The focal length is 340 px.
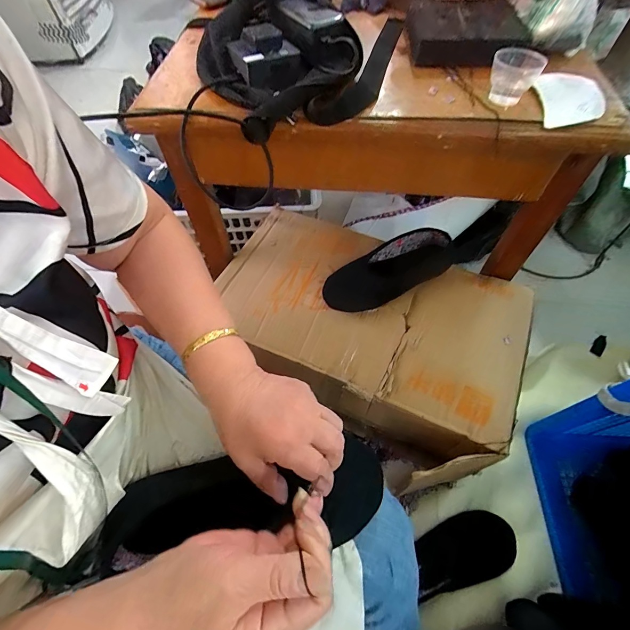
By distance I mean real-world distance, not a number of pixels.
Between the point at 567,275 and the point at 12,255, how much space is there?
47.78 inches

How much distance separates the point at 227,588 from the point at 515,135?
20.56 inches

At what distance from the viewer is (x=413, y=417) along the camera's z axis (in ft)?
1.77

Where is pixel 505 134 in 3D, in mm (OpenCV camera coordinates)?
(230, -218, 415)

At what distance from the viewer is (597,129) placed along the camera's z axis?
407 millimetres

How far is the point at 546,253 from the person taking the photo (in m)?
1.05

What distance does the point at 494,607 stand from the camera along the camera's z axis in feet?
1.97

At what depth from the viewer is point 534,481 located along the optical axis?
75.0 centimetres

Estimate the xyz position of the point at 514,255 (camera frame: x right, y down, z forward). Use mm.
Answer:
(347, -104, 600)

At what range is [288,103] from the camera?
0.41 metres

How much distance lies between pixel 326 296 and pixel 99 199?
386mm

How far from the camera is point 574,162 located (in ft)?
1.44

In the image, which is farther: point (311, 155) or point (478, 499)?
point (478, 499)

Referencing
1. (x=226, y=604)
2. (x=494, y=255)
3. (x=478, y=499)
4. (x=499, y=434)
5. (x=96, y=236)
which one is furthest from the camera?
(x=478, y=499)

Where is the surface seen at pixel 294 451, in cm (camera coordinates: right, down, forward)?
(-1.6, 10.7, 27.0)

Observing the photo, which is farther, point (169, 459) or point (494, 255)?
point (494, 255)

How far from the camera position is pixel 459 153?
43.4 centimetres

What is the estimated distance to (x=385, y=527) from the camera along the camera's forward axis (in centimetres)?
33.7

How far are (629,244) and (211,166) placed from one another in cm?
126.5

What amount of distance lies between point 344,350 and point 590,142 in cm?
42.2

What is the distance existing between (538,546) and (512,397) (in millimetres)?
406

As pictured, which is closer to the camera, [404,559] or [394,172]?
[404,559]

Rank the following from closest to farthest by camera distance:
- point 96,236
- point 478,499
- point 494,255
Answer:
point 96,236 → point 494,255 → point 478,499
